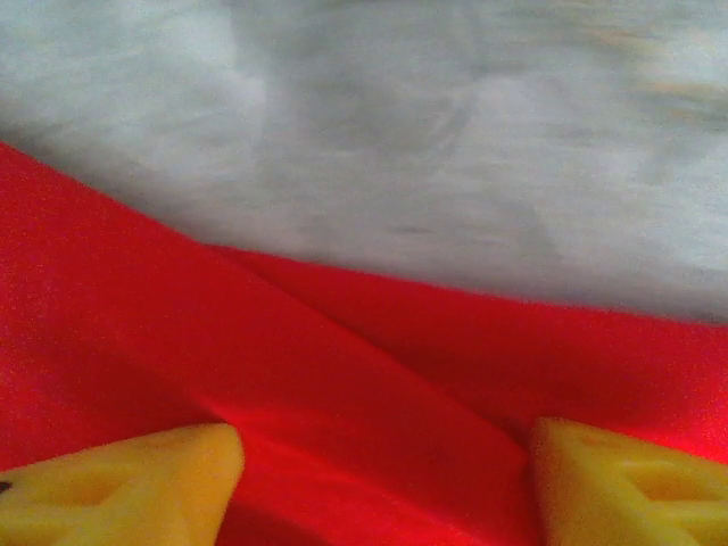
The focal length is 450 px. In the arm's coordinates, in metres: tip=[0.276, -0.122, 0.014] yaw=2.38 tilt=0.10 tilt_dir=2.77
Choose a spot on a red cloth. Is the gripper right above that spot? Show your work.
Red cloth: pixel (342, 377)
Going straight down, the gripper lands at: (375, 441)
Offset right in the image ≈ -0.007 m
Offset up in the image ≈ 0.020 m
Image right, in the arm's axes = (cos(yaw), sin(yaw)) = (cos(2.38), sin(2.38)) = (-0.724, 0.690)
Image up, in the arm's axes = (-sin(yaw), cos(yaw)) = (-0.690, -0.724)
Move = offset right * image right + offset up * image up = -0.007 * (-0.724, 0.690) + 0.020 * (-0.690, -0.724) = (-0.009, -0.019) m
Goal = tip + move = (0.276, -0.122) + (-0.009, -0.019) = (0.267, -0.141) m
Length of the move = sqrt((-0.009)^2 + (-0.019)^2) = 0.021 m
Lined up (within 0.02 m)? 0.021 >= 0.02, so no
